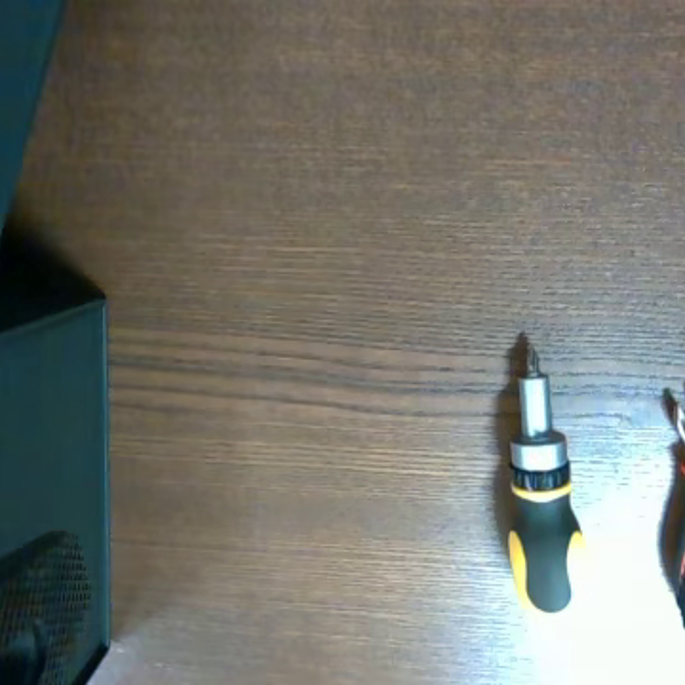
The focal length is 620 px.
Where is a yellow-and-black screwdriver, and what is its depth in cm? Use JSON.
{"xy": [547, 535], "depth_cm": 24.5}
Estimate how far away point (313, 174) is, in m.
0.239
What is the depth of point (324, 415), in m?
0.265
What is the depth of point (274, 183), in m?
0.241
